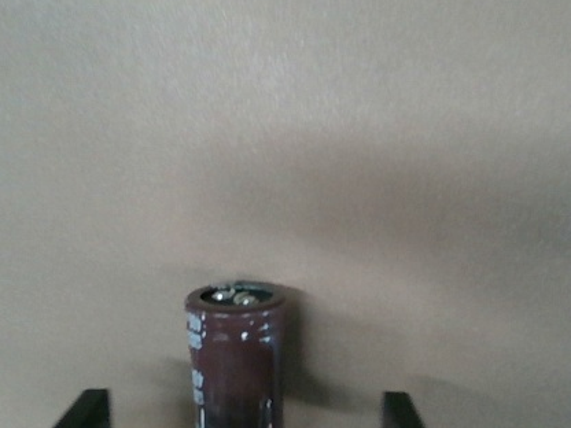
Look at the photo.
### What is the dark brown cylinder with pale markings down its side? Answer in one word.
Capacitor

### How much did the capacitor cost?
I can't tell its price from the photo.

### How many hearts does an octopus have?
An octopus has three hearts.

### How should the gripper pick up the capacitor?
Grip it gently around its sides, without crushing it or pressing on its ends.

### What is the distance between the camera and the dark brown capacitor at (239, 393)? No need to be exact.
6 in

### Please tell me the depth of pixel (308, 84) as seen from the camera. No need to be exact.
6 in

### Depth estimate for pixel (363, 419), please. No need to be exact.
7 in

